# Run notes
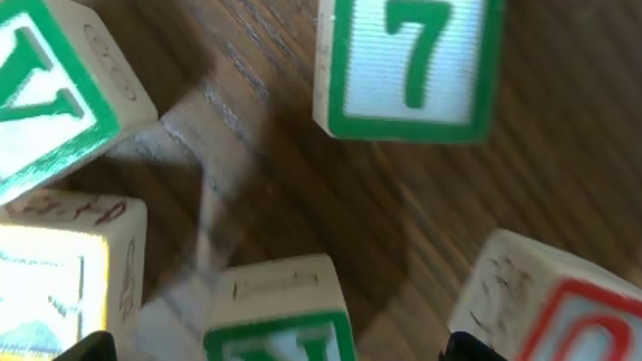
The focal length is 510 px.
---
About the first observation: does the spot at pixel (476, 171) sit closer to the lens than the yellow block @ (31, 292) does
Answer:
No
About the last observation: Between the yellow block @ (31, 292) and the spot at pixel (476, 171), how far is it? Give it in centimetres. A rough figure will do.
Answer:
10
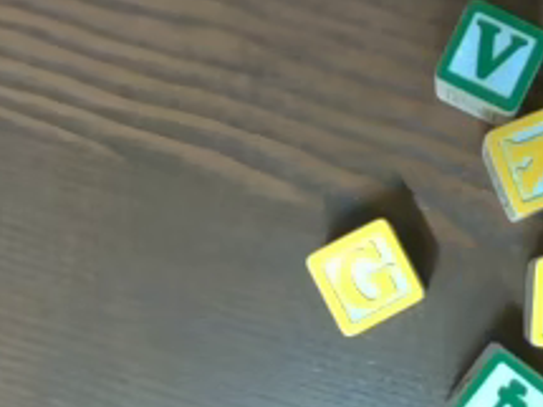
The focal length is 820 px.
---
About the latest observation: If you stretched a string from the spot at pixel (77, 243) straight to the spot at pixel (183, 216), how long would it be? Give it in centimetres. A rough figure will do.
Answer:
4
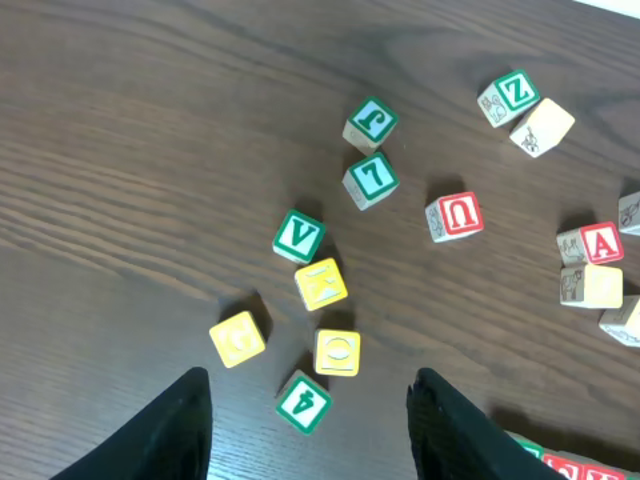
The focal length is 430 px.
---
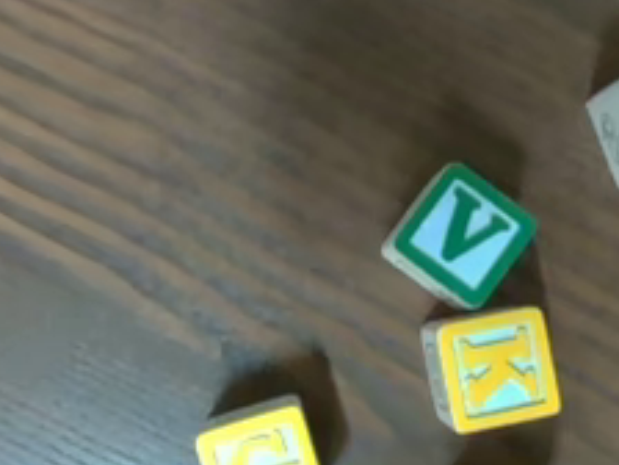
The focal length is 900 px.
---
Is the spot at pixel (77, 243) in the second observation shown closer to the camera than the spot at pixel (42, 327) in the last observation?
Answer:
No
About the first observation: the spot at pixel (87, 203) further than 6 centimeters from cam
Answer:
Yes
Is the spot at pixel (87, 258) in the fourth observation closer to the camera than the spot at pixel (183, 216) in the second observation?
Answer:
Yes
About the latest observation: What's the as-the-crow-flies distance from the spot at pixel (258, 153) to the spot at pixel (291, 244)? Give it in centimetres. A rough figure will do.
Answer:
3
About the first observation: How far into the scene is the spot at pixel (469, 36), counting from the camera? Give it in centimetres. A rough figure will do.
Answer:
9
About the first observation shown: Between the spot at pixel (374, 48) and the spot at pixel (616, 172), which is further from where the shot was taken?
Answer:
spot at pixel (616, 172)
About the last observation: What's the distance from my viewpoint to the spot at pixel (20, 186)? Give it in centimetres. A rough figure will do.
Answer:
27
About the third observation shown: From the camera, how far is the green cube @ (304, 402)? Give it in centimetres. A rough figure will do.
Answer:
29
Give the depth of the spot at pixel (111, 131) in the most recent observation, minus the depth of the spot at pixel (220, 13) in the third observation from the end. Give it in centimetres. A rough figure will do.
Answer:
-4
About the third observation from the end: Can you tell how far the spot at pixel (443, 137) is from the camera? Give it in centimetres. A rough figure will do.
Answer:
30
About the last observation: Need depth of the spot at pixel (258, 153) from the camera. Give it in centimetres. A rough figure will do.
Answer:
28
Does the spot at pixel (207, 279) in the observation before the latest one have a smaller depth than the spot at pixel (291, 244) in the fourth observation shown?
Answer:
No
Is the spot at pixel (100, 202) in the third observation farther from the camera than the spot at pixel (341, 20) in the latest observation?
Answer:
Yes
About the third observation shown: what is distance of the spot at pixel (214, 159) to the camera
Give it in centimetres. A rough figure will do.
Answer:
35
